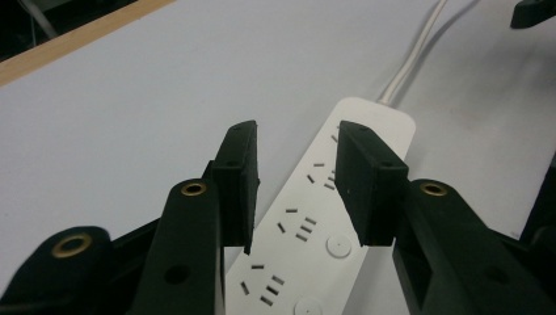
Input: distance from camera to the power strip at 294,278? A rough figure will do.
Output: 17 cm
Input: distance from camera to the round button at 338,243? A rough figure will do.
Output: 18 cm
Input: Distance between the power strip at 294,278 and the round button at 338,243 please
A rough figure will do.
Output: 4 cm
